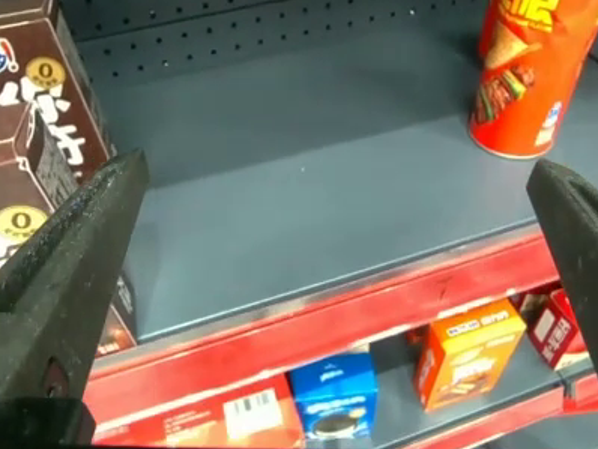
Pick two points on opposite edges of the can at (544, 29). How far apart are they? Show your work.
Physical size ~ 6.7 cm
Endpoints: (496, 11), (590, 46)
Size in the image = sqrt((590 - 496)**2 + (46 - 11)**2) = 100 px
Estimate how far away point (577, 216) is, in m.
0.10
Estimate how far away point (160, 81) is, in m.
0.51
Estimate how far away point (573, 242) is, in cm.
10.2
